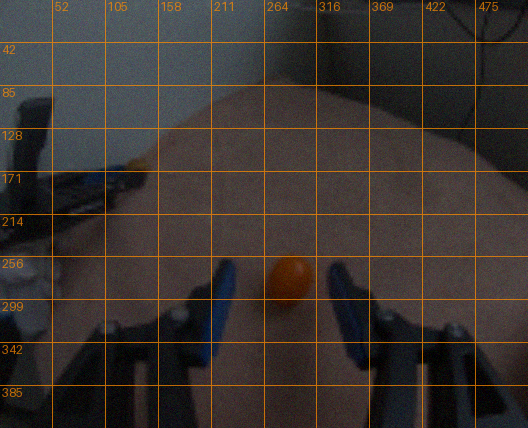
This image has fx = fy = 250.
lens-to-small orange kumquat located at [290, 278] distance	5 inches
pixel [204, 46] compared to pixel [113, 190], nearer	pixel [113, 190]
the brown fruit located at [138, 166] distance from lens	10 inches
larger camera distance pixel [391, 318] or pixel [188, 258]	pixel [188, 258]
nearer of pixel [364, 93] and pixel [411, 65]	pixel [411, 65]
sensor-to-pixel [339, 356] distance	4 inches
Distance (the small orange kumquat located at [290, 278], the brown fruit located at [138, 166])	9 inches
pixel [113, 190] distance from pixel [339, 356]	8 inches
